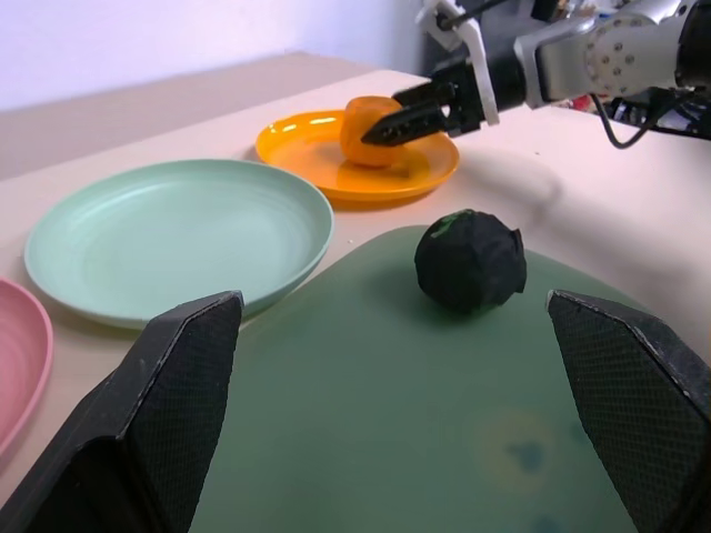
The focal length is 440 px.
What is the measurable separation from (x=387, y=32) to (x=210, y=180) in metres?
0.87

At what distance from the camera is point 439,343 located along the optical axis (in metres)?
0.24

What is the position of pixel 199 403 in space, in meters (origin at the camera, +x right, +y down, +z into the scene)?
(-0.027, 0.023, 0.075)

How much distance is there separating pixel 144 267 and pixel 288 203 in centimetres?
11.5

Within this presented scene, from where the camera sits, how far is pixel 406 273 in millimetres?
291

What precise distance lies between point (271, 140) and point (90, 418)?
414mm

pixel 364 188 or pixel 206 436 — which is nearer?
pixel 206 436

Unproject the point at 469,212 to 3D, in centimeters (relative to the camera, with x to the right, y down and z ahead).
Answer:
(6.4, -3.1, 24.7)

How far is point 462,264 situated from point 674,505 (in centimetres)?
17.2

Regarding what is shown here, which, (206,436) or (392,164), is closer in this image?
(206,436)

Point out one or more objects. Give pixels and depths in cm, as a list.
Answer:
- orange round toy fruit (358,118): 39.1 cm

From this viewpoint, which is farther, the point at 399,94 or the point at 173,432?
the point at 399,94

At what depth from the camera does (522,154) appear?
475 millimetres

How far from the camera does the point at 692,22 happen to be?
0.28 meters

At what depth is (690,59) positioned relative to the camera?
0.28 meters

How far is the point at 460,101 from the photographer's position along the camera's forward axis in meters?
0.37

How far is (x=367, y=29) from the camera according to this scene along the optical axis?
0.99m

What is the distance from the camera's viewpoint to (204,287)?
27.2cm
